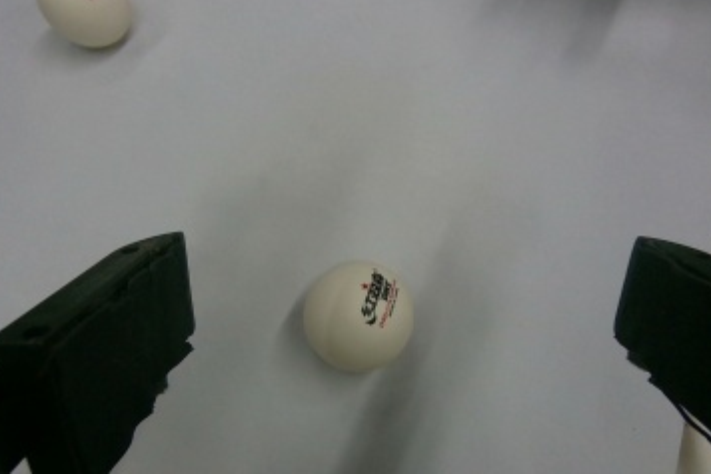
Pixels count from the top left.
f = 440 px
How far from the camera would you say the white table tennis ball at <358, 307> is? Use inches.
~5.6 inches
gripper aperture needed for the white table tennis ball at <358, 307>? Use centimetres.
~3.8 centimetres
